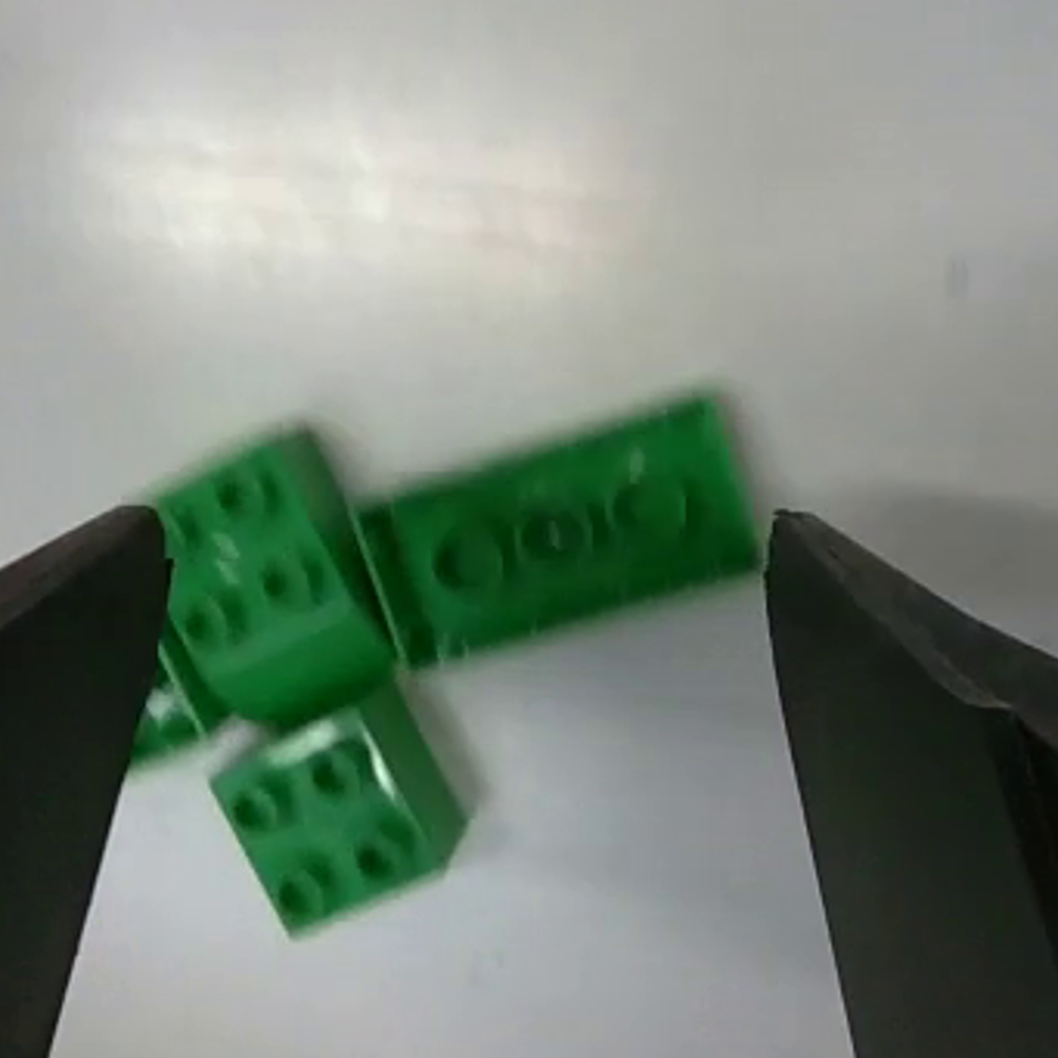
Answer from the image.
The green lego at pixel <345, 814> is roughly 35 millimetres across.
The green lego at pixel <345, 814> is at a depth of 200 millimetres.
